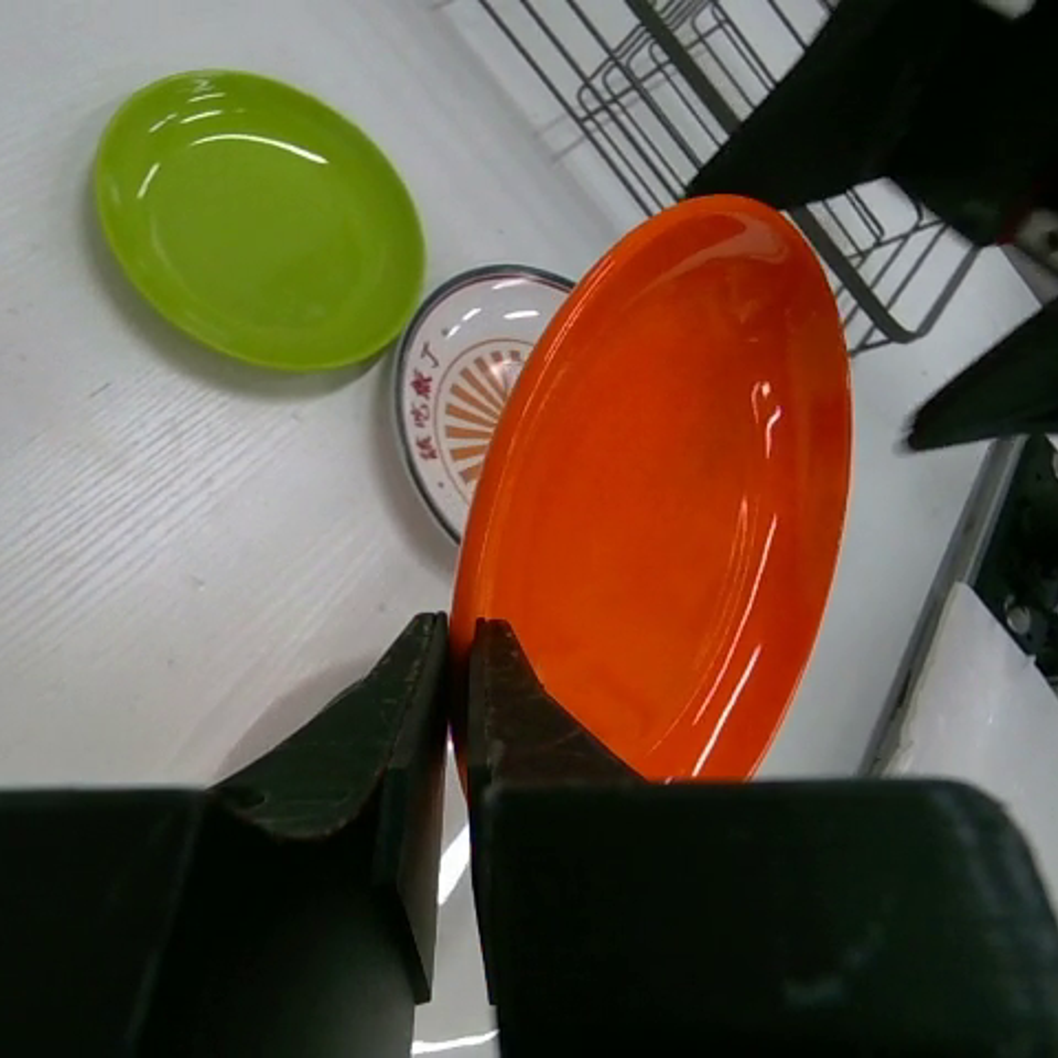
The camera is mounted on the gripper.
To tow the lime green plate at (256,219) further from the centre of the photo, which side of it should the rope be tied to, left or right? Left
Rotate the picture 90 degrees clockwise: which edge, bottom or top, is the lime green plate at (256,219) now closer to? Top
